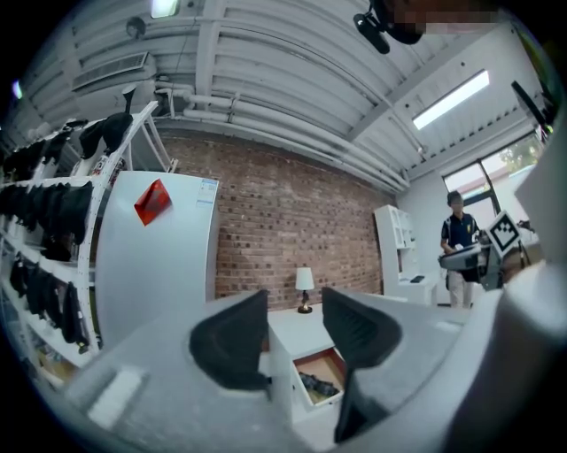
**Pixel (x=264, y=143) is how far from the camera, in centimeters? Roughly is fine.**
Approx. 144 cm.

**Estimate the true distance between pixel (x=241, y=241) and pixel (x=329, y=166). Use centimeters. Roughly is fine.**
Approx. 155 cm.

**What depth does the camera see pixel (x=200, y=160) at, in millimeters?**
Approx. 1088 mm.

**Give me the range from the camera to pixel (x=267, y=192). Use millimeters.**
Approx. 1299 mm.

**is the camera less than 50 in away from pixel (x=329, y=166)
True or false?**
False.

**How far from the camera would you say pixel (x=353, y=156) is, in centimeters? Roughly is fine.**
Approx. 166 cm.

